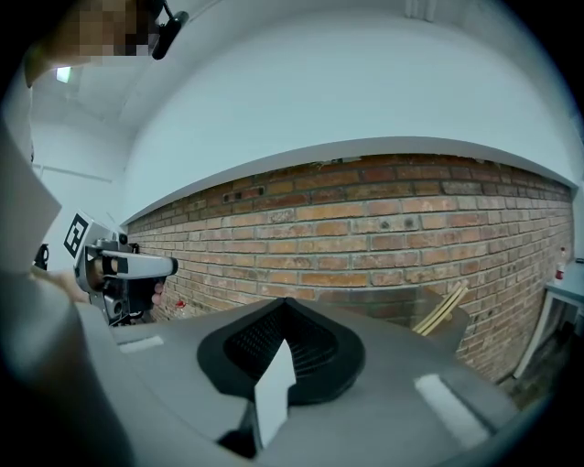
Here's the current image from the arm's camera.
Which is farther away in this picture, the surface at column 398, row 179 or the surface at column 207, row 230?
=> Looks like the surface at column 207, row 230.
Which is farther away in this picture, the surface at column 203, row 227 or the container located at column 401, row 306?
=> Looks like the surface at column 203, row 227.
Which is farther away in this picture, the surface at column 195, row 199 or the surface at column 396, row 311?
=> Looks like the surface at column 195, row 199.
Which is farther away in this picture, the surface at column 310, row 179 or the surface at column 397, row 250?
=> Looks like the surface at column 310, row 179.
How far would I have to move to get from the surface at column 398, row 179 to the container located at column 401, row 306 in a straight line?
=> Just about 434 mm.
